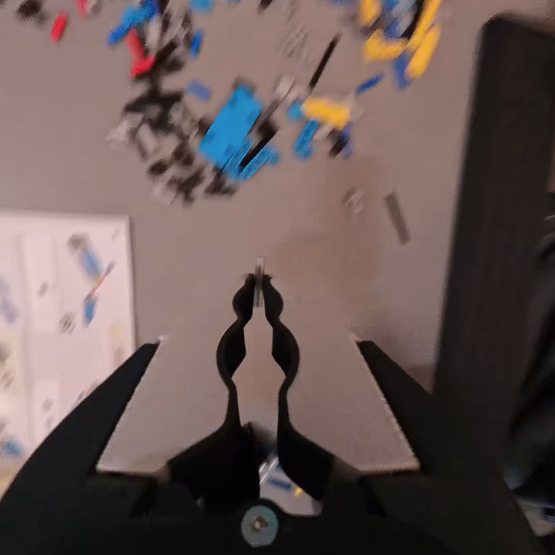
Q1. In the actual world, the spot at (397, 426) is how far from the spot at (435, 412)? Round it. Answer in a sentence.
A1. My estimate is 0.01 metres.

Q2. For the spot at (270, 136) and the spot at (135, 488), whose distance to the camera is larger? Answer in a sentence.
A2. It's the spot at (270, 136).

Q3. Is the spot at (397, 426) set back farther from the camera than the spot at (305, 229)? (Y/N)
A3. N

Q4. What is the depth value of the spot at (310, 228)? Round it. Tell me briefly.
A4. 0.29 metres from the camera.

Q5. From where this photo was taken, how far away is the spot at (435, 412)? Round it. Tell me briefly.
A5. Maybe 0.07 metres.

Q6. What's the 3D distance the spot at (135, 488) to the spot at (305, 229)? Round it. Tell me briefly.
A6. Estimated: 0.25 metres.

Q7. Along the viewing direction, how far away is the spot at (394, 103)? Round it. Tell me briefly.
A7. Around 0.31 metres.

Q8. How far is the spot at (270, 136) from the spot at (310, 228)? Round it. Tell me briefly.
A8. ~0.08 metres

